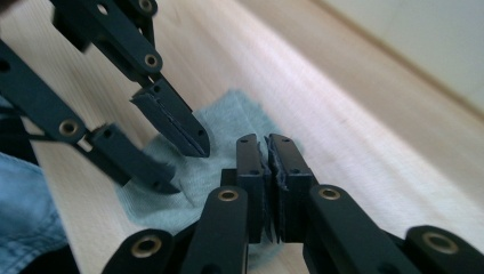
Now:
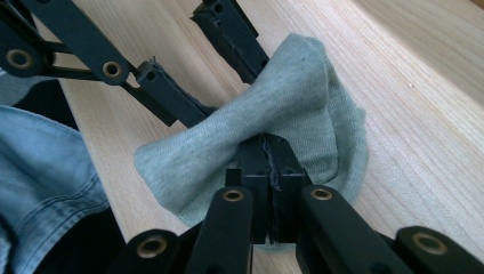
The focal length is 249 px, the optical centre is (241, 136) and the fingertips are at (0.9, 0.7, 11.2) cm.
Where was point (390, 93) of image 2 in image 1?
[327, 125]
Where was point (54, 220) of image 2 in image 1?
[5, 261]
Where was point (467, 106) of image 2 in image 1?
[386, 137]
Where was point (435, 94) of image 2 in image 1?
[363, 126]
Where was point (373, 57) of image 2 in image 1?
[313, 95]
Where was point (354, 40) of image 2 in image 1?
[296, 82]
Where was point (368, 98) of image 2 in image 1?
[308, 131]
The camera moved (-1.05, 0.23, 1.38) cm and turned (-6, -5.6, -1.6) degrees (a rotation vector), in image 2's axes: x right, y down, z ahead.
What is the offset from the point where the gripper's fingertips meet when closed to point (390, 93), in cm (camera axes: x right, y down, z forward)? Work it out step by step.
Same point in image 1: (327, 125)
Lens distortion: small
Without the rotation = (327, 125) rotated by (6, 5.6, 1.6) degrees = (357, 101)
Parallax in x = 357 - 390 = -33 px
Pixels from centre = 357 - 241 = 116 px
Depth = (focal length * move right - pixels from centre * move ahead) / parallax = (249 * (-1.05) - 116 * 1.38) / (-33) = (-261.45 - 160.08) / (-33) = -421.53 / (-33) = 12.8 cm
Right of the camera = (x - centre x) * depth / focal length = (390 - 241) * 12.8 / 249 = 7.7 cm
Down from the camera = (y - centre y) * depth / focal length = (93 - 136) * 12.8 / 249 = -2.2 cm
Offset = (right, down, depth) - fingertips = (7.7, -2.2, 12.8) - (0.9, 0.7, 11.2) = (6.8, -2.9, 1.6) cm
Between the fingers? no
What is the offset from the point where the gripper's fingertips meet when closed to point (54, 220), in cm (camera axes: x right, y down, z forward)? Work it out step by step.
Same point in image 1: (5, 261)
Lens distortion: small
Without the rotation = (5, 261) rotated by (6, 5.6, 1.6) degrees = (53, 216)
Parallax in y = 216 - 220 = -4 px, too small to triangulate
Depth by eye ≈ 19.8 cm
Right of the camera ≈ -15.1 cm
Down from the camera ≈ 6.8 cm
Offset = (right, down, depth) - fingertips = (-15.1, 6.8, 19.8) - (0.9, 0.7, 11.2) = (-16.0, 6.1, 8.6) cm
Between the fingers? no
